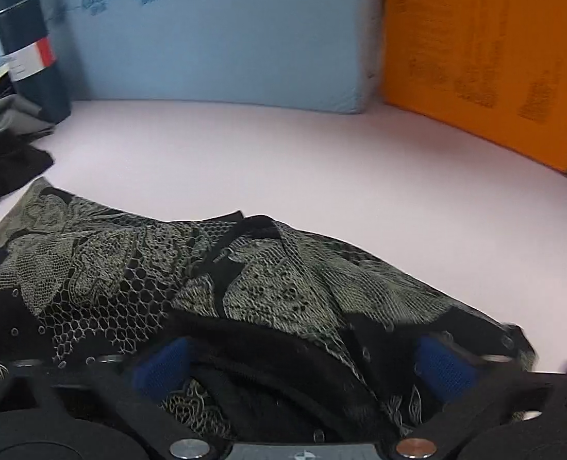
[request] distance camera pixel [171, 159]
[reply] Somewhere near 368 mm.
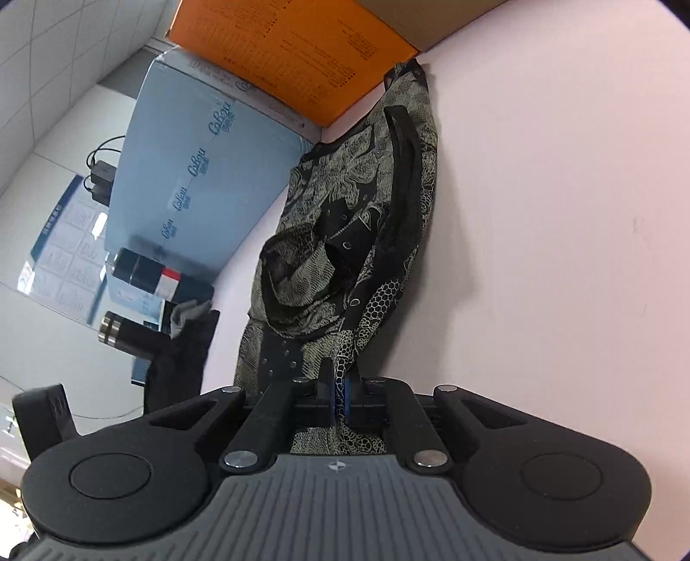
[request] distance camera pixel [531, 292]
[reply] Somewhere near 113 mm.
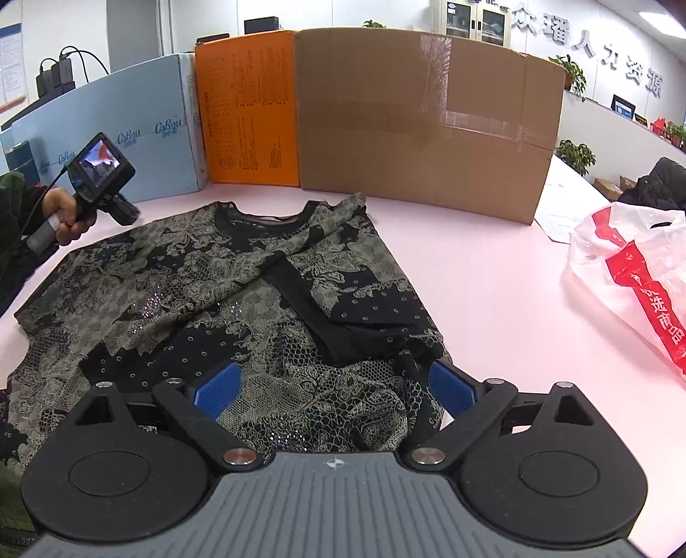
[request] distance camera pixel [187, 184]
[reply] Somewhere near 552 mm.
